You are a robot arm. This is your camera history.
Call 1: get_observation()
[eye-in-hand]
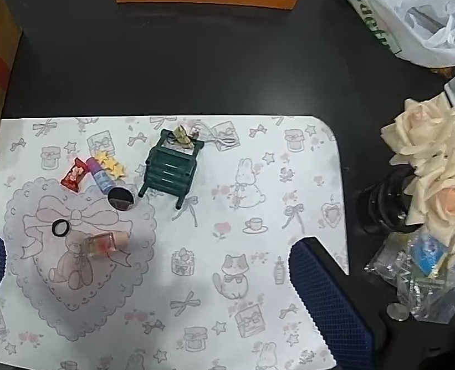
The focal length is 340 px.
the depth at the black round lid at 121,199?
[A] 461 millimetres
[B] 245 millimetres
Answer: A
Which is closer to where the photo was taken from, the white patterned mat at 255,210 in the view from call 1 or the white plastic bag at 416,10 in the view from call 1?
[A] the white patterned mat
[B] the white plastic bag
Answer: A
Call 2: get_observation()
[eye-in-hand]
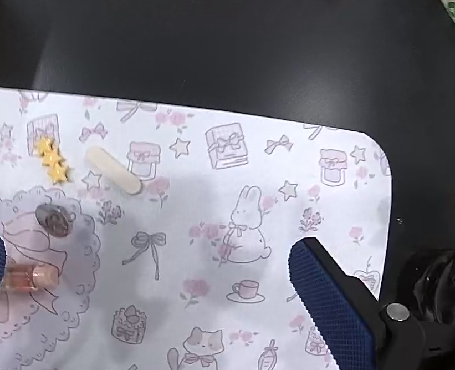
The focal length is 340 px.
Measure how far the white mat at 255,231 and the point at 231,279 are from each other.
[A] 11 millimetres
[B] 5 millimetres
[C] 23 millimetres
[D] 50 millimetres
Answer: D
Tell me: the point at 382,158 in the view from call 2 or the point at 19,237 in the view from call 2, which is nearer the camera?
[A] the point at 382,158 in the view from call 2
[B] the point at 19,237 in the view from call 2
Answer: B
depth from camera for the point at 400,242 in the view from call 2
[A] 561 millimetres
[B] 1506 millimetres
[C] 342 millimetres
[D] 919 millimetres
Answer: C
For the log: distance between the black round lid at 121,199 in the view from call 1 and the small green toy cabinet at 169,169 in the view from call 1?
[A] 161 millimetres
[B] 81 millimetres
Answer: B
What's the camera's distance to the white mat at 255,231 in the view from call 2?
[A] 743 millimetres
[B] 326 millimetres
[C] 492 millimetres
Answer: B
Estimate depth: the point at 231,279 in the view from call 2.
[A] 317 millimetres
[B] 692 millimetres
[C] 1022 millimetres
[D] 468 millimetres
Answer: A
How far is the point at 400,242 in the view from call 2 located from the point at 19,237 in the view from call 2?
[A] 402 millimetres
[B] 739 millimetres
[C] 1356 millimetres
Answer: A
